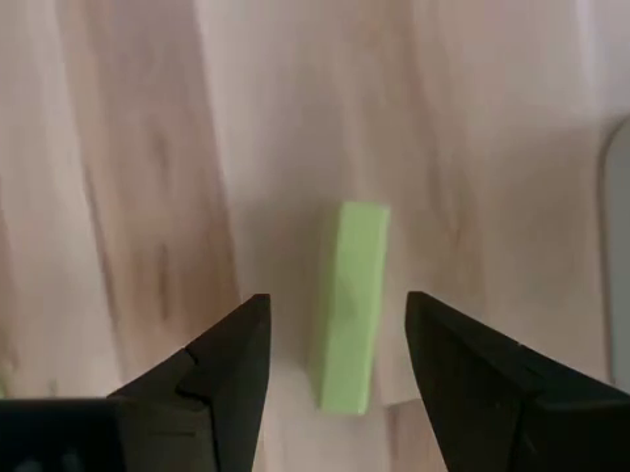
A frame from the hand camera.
which is deeper pixel (408, 395) or the lime green bar block near (351, 304)
Use a full sentence.
In this photo, of pixel (408, 395) and the lime green bar block near (351, 304), the more distant one is pixel (408, 395).
I'd like the distance from the camera to pixel (357, 311). I need it in cm. Use a full sentence.
As far as I can tell, pixel (357, 311) is 12.2 cm from the camera.
State how much farther from the camera pixel (148, 83) is than pixel (586, 400). I need it in cm. Use a full sentence.
Pixel (148, 83) sits deeper in the scene than pixel (586, 400), by 8.4 cm.
From where this photo was taken, how far away is pixel (158, 81) in cm? Use a full sentence.
In this image, the depth of pixel (158, 81) is roughly 14.2 cm.
